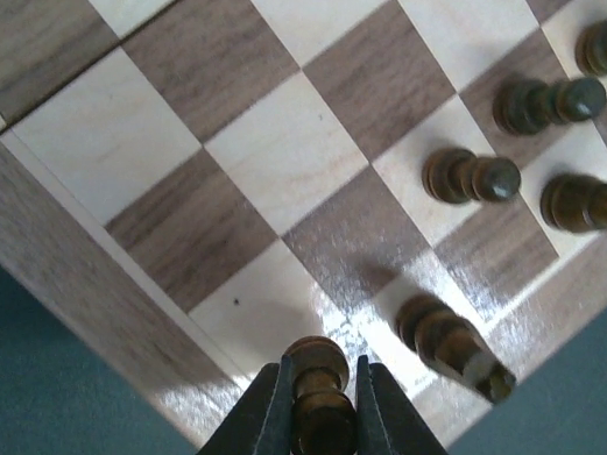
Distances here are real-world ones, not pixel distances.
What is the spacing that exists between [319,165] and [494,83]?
5.4cm

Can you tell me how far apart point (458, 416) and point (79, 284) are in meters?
0.113

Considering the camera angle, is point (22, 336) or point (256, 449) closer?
point (256, 449)

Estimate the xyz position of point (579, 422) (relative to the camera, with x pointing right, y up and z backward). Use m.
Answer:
(0.109, -0.078, -0.174)

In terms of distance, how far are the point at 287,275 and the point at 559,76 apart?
95 millimetres

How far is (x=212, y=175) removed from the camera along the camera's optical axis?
11.3cm

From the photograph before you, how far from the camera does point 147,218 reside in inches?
4.40

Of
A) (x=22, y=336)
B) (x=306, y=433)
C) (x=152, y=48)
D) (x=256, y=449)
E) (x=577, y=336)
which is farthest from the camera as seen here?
(x=577, y=336)

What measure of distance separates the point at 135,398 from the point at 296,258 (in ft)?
0.233

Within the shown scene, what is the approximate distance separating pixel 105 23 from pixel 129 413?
0.365 feet

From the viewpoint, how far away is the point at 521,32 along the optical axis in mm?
121

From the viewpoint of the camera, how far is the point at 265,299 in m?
0.120

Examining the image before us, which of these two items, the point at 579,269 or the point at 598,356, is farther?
the point at 598,356

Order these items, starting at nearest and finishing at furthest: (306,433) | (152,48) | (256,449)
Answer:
(256,449)
(306,433)
(152,48)

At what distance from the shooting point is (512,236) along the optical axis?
0.130m

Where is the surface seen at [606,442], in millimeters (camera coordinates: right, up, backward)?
(123, -88, -178)

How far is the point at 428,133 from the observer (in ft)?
0.396

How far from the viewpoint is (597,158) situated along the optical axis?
0.431 feet

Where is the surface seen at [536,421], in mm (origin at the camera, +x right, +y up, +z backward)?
(90, -75, -171)

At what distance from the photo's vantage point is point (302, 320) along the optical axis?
12.3 cm

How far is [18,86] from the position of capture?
0.338ft

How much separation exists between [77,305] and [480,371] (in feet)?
0.309

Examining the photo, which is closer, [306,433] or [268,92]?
[306,433]
